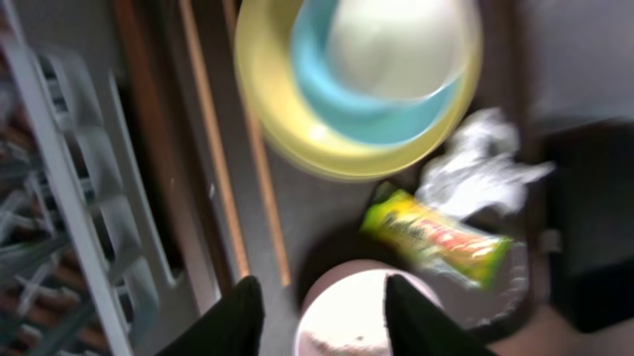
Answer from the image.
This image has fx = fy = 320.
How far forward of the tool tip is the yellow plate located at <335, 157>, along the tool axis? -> about 0.17 metres
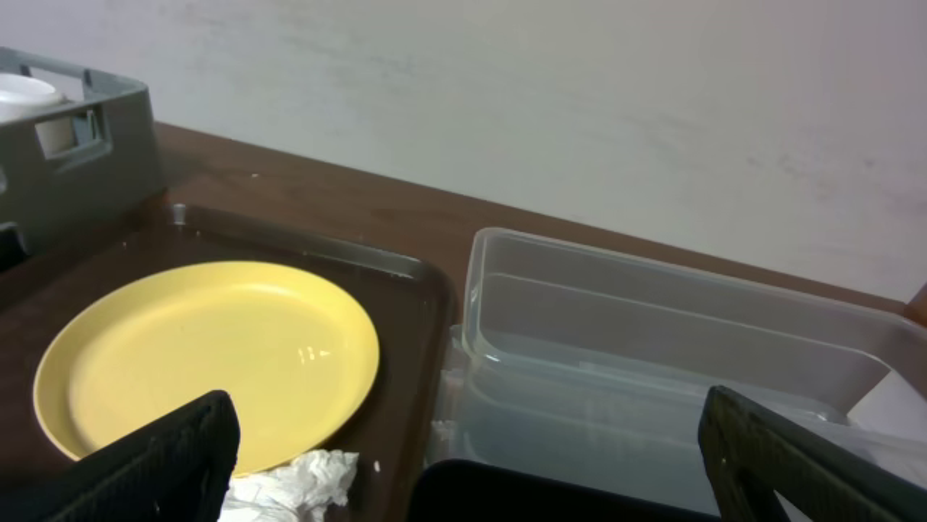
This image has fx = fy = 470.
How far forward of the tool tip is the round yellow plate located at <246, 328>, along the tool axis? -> about 0.20 metres
